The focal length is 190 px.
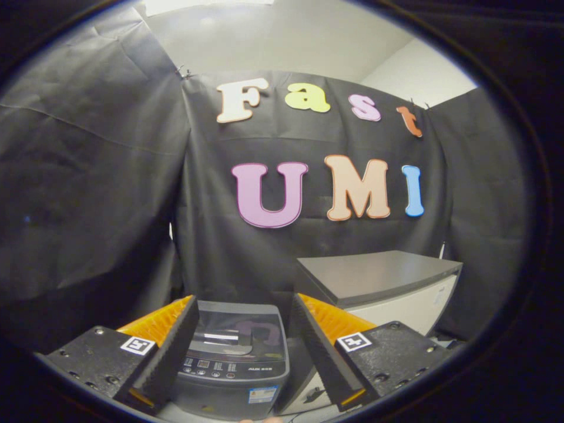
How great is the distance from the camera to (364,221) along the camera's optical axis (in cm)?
58.5

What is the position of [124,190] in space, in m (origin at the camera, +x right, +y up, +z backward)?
(-0.367, 0.063, -0.341)

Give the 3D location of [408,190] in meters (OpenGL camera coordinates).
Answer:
(0.478, 0.093, -0.606)

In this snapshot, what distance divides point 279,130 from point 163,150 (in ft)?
1.244

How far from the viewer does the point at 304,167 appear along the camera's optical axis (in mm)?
570

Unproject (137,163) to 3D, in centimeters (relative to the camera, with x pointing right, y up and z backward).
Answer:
(-37.0, 15.3, -38.7)

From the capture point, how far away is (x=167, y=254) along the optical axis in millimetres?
499

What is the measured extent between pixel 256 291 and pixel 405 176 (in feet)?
2.312

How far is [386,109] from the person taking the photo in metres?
0.623

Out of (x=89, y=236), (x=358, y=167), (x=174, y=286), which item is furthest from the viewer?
(x=358, y=167)

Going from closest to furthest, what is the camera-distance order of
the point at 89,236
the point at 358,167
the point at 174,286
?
the point at 89,236 < the point at 174,286 < the point at 358,167

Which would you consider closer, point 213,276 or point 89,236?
point 89,236

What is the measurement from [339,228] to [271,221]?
0.709ft

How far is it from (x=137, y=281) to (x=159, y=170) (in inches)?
15.25

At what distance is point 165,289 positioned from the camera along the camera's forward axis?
1.518 feet

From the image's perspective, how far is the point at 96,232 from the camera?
0.247 meters

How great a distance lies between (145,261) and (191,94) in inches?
27.61

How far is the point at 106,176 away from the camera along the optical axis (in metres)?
0.280

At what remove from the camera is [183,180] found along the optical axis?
0.550 meters

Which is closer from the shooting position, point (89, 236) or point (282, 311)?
point (89, 236)

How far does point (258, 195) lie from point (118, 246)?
42.1 cm

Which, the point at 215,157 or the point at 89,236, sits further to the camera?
the point at 215,157

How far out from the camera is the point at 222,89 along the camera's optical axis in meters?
0.556
